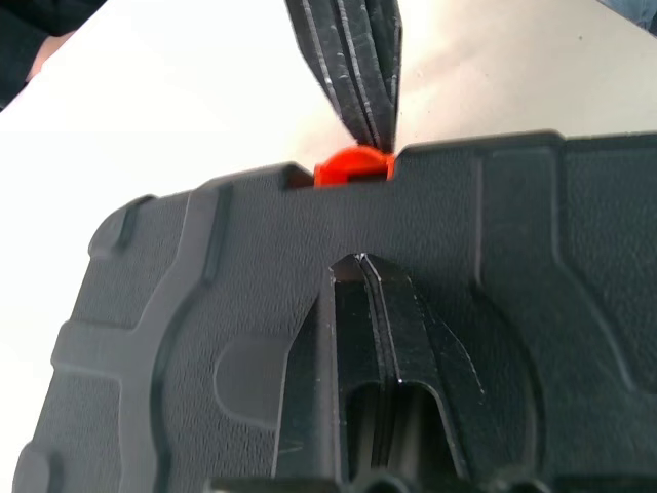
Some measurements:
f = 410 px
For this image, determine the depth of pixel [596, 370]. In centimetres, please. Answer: Looks like 8.0 centimetres.
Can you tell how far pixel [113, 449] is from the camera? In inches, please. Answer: 5.2 inches or so.
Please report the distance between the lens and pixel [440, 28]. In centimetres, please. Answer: Somewhere near 19.4 centimetres.
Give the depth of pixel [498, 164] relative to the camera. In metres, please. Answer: 0.102 metres.
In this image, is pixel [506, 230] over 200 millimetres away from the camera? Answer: No.
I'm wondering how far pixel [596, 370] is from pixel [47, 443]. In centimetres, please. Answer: Roughly 17.9 centimetres in a straight line.
